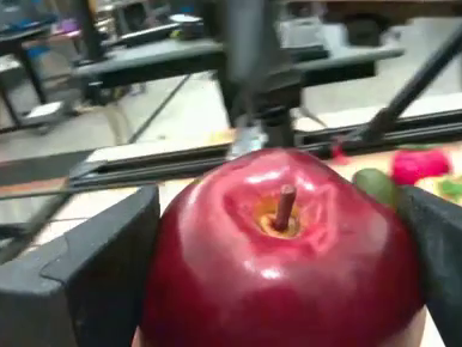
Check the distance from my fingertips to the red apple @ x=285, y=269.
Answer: 3.3 cm
